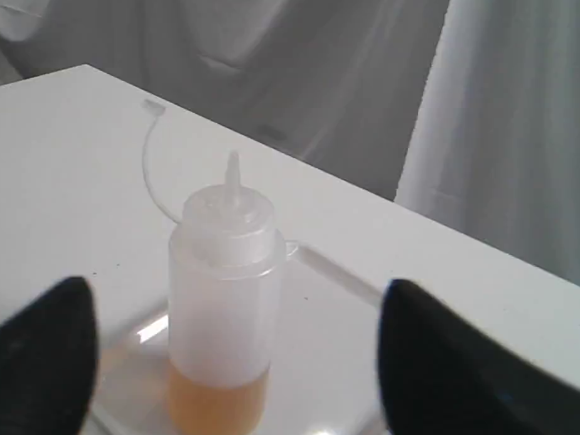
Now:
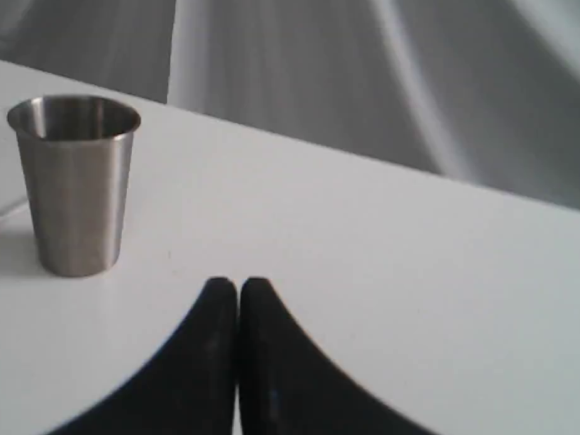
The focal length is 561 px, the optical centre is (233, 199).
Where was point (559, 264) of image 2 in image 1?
out of view
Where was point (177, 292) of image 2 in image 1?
out of view
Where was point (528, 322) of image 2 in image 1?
out of view
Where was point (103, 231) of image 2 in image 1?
out of view
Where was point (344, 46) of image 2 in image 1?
out of view
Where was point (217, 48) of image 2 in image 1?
[485, 103]
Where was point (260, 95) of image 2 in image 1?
[534, 164]
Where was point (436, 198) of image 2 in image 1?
out of view
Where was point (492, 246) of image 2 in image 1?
out of view
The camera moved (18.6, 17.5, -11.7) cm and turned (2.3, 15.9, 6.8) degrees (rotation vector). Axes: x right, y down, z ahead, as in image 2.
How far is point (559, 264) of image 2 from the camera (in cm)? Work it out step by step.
Match in image 1: out of view, so can't triangulate
Depth ≈ 54.4 cm
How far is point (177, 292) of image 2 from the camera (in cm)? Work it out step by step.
Match in image 1: out of view, so can't triangulate
Depth ≈ 42.9 cm
